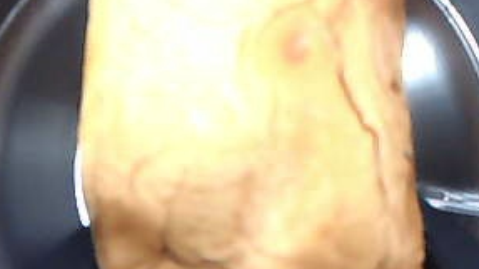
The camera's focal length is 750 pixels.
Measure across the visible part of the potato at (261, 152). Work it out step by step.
True span ≈ 4.3 cm
Edges: (79, 167), (410, 141)
Apparent span = √((410 - 79)² + (167 - 141)²) = 332 px
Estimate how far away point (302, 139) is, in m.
0.090
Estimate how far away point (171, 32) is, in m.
0.093
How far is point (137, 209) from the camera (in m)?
0.089
